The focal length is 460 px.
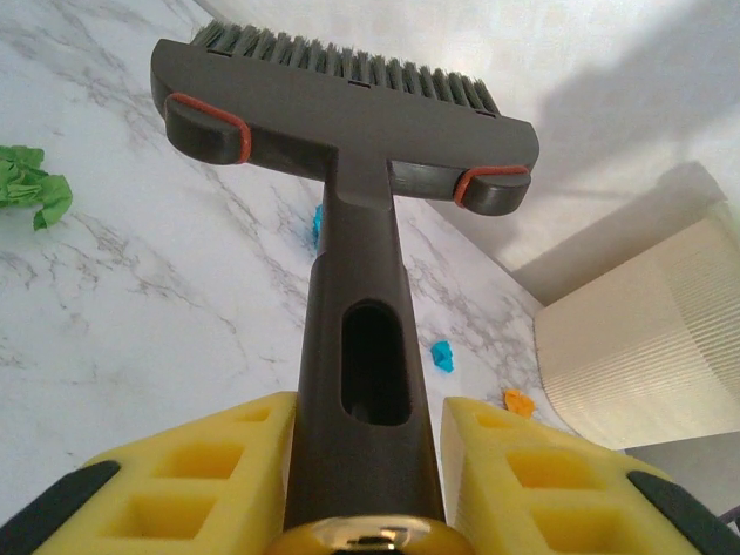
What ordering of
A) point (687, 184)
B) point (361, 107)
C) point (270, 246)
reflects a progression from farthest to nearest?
point (687, 184), point (270, 246), point (361, 107)

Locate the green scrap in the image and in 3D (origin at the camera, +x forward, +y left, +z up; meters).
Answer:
(26, 190), at (0.253, 0.192, 0.048)

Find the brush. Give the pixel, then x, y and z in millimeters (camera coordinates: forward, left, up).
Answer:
[348,290], at (95, 4, -3)

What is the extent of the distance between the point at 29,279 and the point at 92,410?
84 mm

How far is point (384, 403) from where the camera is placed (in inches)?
3.25

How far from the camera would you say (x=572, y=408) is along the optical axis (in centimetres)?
63.3

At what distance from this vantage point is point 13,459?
0.729ft

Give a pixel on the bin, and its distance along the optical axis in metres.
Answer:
(640, 349), 0.562 metres

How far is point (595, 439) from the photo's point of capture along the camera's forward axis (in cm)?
65.8

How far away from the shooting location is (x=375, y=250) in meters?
0.106

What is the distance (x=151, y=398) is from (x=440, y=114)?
9.27 inches

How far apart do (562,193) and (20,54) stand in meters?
0.616

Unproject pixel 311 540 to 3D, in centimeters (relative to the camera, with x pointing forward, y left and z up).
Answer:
(5.6, 0.7, -3.2)

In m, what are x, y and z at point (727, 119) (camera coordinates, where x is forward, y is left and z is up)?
(0.544, -0.429, 0.190)

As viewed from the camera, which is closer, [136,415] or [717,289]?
[136,415]

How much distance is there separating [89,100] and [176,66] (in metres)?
0.258

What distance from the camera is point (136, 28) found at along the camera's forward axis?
1.379ft

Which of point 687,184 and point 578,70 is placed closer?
point 578,70

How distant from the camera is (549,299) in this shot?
804 mm

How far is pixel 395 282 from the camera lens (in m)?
0.100
